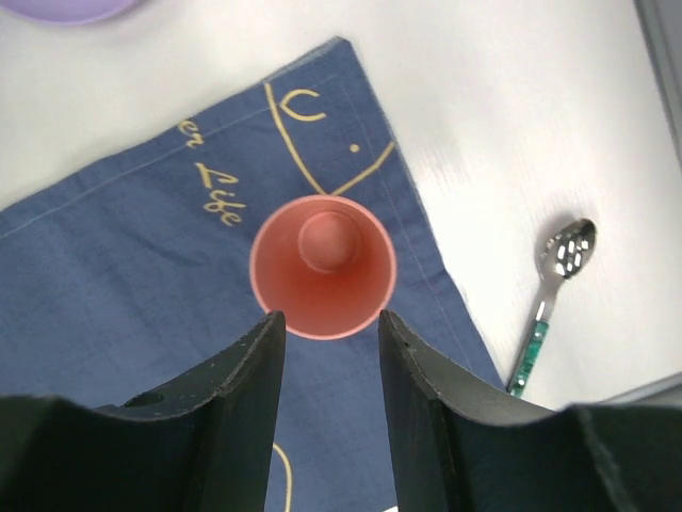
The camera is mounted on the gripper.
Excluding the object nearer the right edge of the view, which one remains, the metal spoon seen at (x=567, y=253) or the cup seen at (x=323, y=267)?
The cup

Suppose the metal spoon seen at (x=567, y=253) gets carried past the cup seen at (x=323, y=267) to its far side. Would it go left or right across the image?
Left

